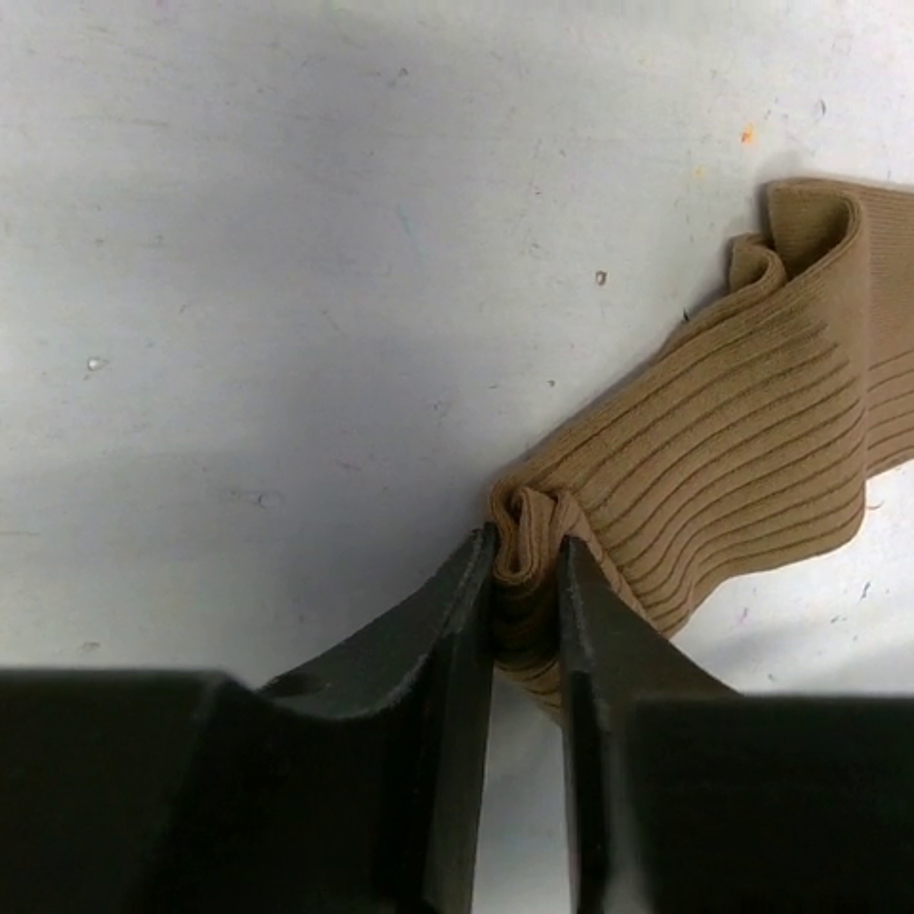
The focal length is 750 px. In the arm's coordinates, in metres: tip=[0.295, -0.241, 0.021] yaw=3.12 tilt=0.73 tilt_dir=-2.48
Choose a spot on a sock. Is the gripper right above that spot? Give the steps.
Sock: pixel (897, 324)
Going straight down, the gripper lands at: (529, 550)
Error right in the picture ≈ 0.116 m
Error up in the picture ≈ 0.029 m
Picture right, in the arm's axes = (cos(yaw), sin(yaw)) = (cos(3.12), sin(3.12)) = (-1.000, 0.022)
Picture up, in the arm's axes = (-sin(yaw), cos(yaw)) = (-0.022, -1.000)
Move = error right * picture right + error up * picture up = 0.116 * (-1.000, 0.022) + 0.029 * (-0.022, -1.000) = (-0.117, -0.026) m
New position = tip + move = (0.295, -0.241) + (-0.117, -0.026) = (0.178, -0.267) m
Distance to move = sqrt((-0.117)^2 + (-0.026)^2) = 0.120 m
Lined up (within 0.02 m)? 0.120 >= 0.02, so no
